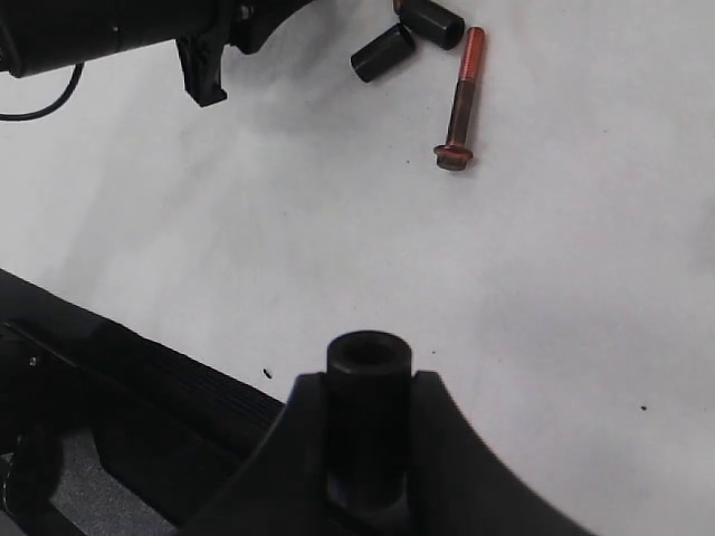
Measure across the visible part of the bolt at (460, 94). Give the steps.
Physical size ≈ 7.4 cm
Edge pixels: (452, 170), (467, 31)
Size in the image = sqrt((467 - 452)^2 + (170 - 31)^2) = 140 px
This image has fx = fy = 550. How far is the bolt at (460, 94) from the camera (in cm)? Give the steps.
Distance = focal length * physical size / size in the image = 550 * 7.4 / 140 = 29.1 cm
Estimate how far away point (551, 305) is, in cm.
26.5
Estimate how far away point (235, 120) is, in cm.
38.8
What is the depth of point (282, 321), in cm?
35.4
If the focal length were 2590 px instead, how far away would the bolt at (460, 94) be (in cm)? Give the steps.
Distance = focal length * physical size / size in the image = 2590 * 7.4 / 140 = 136.9 cm
